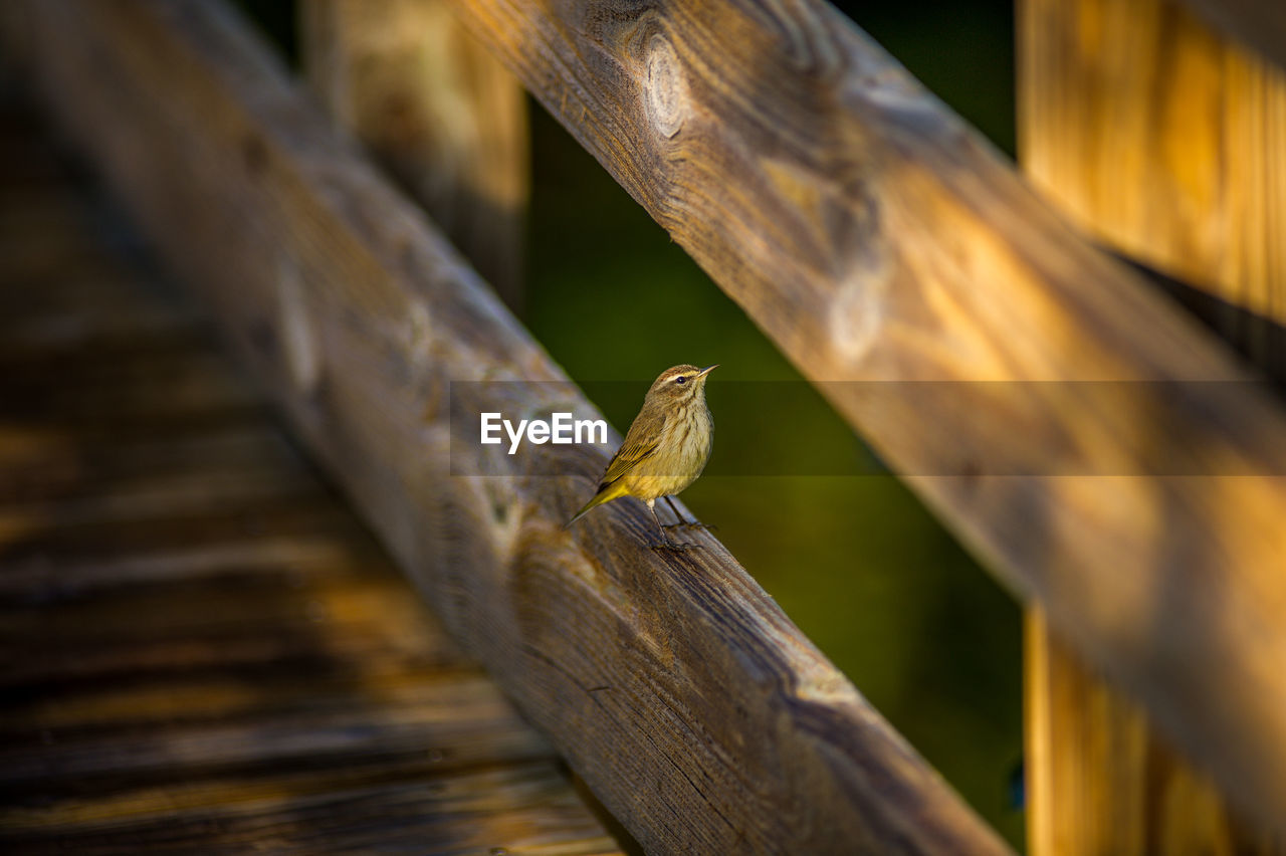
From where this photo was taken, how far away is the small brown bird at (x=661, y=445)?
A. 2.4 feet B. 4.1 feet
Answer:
B
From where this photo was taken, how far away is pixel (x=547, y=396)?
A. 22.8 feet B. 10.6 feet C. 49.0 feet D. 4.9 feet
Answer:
D
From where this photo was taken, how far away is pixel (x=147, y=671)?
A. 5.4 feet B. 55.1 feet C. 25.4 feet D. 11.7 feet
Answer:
A
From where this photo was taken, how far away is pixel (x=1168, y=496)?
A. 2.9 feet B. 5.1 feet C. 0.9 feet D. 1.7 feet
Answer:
A
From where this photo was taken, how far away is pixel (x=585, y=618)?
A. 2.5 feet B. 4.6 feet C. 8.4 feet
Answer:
B
